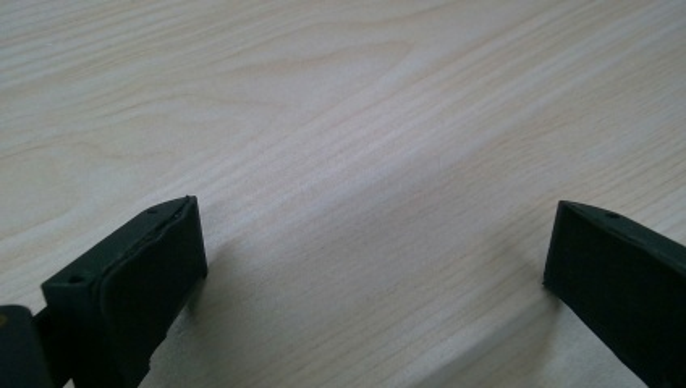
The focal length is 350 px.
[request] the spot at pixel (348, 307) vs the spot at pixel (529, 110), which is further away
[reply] The spot at pixel (529, 110)
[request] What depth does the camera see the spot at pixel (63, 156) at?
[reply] 11.4 centimeters
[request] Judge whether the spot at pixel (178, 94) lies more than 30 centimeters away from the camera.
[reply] No
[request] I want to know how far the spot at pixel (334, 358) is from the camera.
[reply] 8.9 centimeters
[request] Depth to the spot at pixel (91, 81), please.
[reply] 12.8 centimeters
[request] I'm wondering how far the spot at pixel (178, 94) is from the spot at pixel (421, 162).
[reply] 8.9 centimeters
